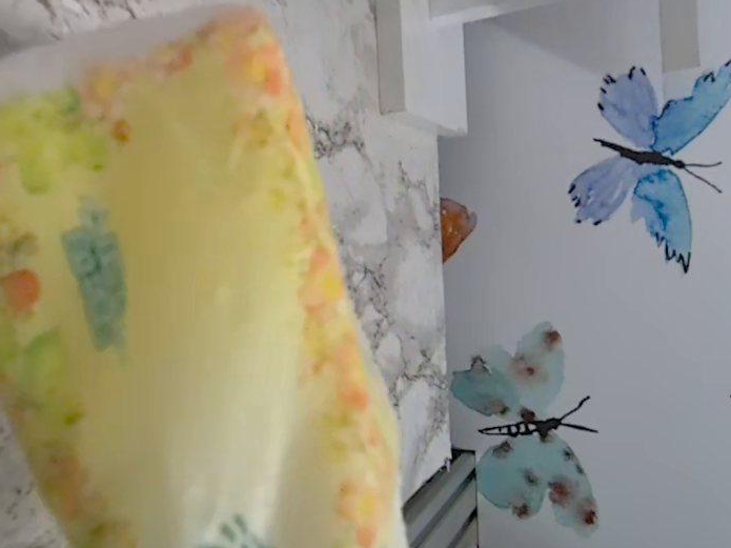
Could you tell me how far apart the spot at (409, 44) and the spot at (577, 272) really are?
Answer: The distance from the spot at (409, 44) to the spot at (577, 272) is 0.233 meters.
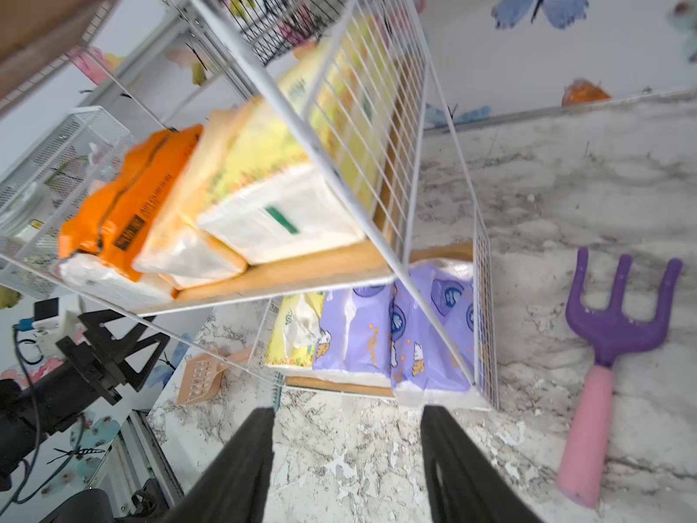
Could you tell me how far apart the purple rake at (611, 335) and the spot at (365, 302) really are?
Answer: The distance from the purple rake at (611, 335) to the spot at (365, 302) is 0.237 meters.
